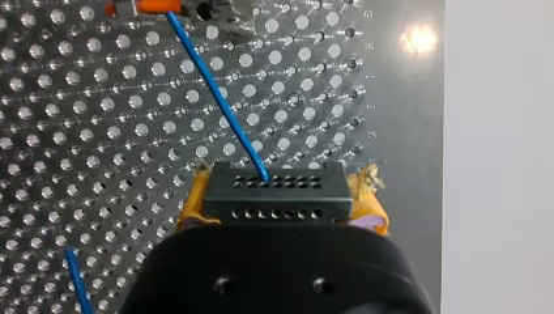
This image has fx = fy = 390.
Input: In terms of distance from the camera, does point (422, 20) exceed point (490, 292)? Yes or no?
Output: no
Input: Is point (484, 113) more than 60 centimetres from where the picture was taken? Yes or no?
Output: no
Input: How far is point (30, 240) away from point (422, 20)? Round it. Spell it out.
Output: thirty-three centimetres
Input: What's the as-the-crow-flies distance from point (399, 85) to point (278, 148)? Round it. Spell it out.
Output: nine centimetres
Input: Looking at this photo, what's the depth of point (30, 240)? Round it. Spell it out.
Output: thirty-one centimetres
Input: Of the two, point (527, 253) and point (399, 85), which one is farther back?
Output: point (527, 253)
Input: Please estimate how far point (490, 292) lies from point (484, 113). Round it. Spell it out.
Output: fifteen centimetres
